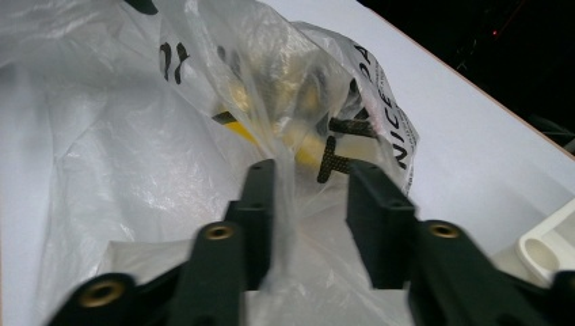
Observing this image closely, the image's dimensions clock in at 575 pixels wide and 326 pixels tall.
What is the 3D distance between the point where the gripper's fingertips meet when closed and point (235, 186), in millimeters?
119

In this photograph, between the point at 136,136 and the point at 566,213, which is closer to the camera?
the point at 566,213

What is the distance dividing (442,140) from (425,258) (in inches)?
11.36

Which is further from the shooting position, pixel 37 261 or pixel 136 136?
pixel 136 136

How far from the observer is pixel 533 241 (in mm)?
139

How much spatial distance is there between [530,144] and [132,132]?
1.389 feet

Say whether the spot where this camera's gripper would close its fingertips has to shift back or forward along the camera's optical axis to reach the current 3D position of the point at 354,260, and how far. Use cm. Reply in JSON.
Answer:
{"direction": "forward", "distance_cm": 9.2}

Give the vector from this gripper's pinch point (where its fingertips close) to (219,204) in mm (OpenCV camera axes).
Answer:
(-58, 23, 100)

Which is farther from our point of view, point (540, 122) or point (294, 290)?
point (540, 122)

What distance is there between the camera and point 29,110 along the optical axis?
23.3cm

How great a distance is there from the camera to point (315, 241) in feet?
0.68

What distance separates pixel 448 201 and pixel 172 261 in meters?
0.23

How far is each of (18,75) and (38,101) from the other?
40mm

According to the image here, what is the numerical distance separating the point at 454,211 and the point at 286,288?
0.17 metres

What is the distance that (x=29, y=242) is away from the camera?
17.3cm

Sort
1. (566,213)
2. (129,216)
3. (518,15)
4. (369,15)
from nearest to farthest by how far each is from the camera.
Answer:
(566,213) → (129,216) → (369,15) → (518,15)

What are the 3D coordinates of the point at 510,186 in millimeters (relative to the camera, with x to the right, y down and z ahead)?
(220, 24, 288)

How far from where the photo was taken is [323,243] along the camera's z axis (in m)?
0.21

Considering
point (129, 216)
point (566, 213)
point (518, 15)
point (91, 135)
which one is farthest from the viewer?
point (518, 15)

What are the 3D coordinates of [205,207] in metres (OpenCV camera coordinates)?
(-0.058, 0.032, 0.209)

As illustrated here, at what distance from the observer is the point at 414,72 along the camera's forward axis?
398 mm

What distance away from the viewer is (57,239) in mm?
176

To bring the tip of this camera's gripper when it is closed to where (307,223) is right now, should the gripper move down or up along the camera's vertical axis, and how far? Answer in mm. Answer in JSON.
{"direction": "down", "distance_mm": 38}

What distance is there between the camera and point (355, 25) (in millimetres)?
460

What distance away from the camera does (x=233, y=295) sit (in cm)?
4.9

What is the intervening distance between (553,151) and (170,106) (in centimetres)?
42.5

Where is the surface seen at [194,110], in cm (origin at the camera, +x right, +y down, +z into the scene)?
(-8.2, -4.6, 26.1)
